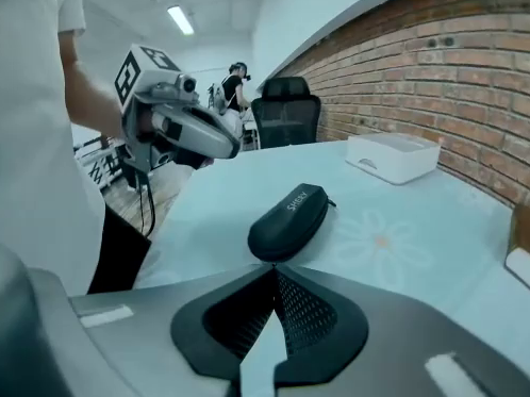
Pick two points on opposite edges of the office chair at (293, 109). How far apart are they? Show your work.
Actual span: about 52.0 cm
Edges: (253, 115), (321, 106)
Apparent span = sqrt((321 - 253)^2 + (115 - 106)^2) = 69 px
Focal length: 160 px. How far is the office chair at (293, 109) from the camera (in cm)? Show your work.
Distance = focal length * actual span / apparent span = 160 * 52.0 / 69 = 120.6 cm
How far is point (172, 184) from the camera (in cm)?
237.5
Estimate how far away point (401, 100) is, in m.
0.55
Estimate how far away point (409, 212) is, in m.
0.26
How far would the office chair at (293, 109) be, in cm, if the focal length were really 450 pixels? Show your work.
Distance = focal length * actual span / apparent span = 450 * 52.0 / 69 = 339.1 cm
